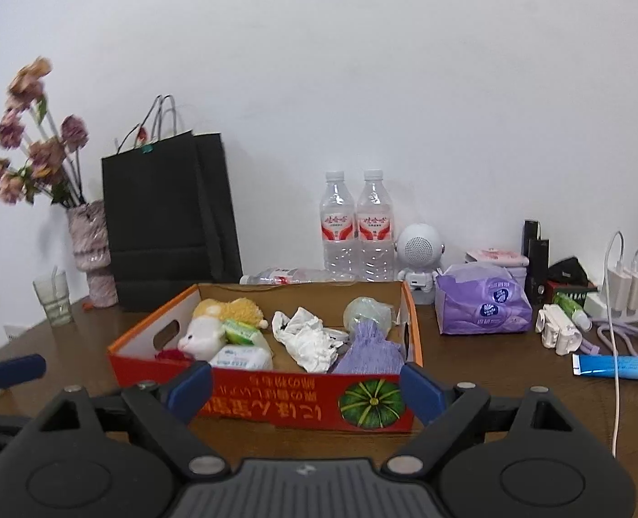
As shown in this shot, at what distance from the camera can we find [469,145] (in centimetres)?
54.1

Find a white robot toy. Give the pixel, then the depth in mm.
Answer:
(420, 252), 540 mm

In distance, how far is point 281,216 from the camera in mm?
640

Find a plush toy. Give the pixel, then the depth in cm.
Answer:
(212,324), 42.1 cm

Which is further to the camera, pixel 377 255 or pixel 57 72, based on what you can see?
pixel 57 72

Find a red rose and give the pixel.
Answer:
[169,355]

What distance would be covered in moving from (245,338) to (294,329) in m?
0.07

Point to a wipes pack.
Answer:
[241, 359]

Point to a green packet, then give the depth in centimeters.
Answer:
(240, 331), 39.8 centimeters

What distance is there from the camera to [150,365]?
295mm

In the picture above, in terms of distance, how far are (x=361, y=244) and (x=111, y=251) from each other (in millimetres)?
497

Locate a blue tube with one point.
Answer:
(620, 365)

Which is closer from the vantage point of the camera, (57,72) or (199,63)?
(199,63)

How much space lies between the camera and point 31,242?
799mm

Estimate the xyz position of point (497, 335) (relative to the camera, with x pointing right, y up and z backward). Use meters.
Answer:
(0.253, -0.103, -0.422)

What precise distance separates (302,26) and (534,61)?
17.58 inches

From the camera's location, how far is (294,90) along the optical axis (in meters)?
0.57

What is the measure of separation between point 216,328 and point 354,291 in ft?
0.64

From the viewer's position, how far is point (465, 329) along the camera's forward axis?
424 millimetres

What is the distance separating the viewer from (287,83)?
0.57 metres

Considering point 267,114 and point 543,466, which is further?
point 267,114

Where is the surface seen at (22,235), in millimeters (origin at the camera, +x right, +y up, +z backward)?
(-988, 107, -802)

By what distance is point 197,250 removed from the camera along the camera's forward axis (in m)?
0.56
